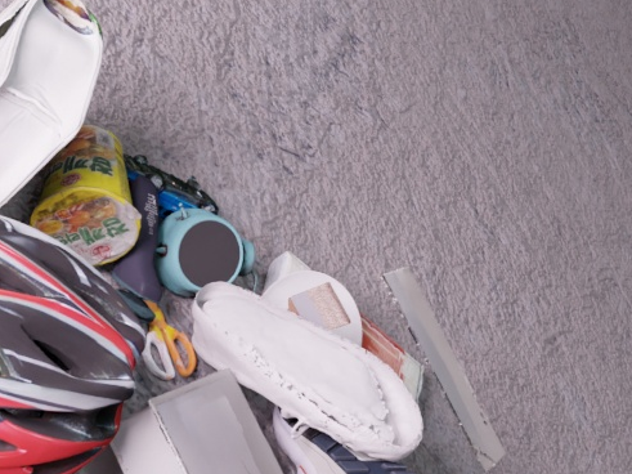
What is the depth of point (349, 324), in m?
1.280
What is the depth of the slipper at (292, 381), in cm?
110.1
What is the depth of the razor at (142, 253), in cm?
111.5
